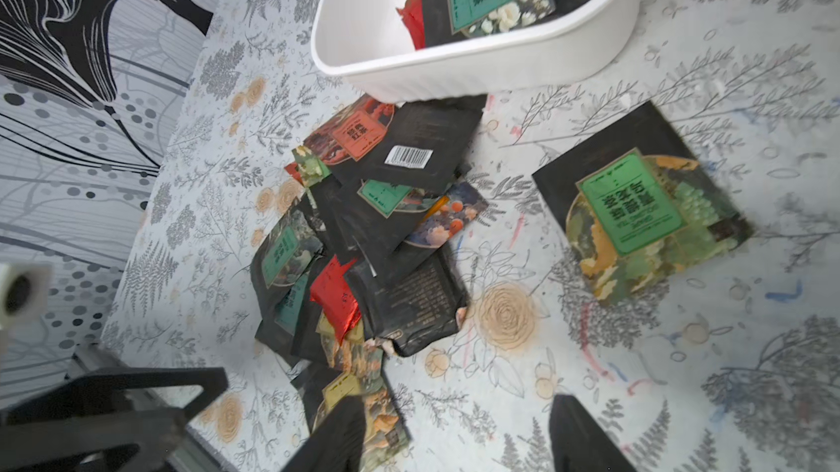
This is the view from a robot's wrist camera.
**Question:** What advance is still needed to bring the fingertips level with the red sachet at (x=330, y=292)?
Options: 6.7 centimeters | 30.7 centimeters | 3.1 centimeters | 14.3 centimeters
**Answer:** 14.3 centimeters

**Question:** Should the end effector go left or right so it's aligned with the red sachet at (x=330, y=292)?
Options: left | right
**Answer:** left

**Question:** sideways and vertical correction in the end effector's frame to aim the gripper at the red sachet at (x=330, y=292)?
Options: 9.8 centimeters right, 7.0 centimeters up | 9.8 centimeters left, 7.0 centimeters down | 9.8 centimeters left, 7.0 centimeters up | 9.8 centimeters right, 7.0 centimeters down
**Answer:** 9.8 centimeters left, 7.0 centimeters down

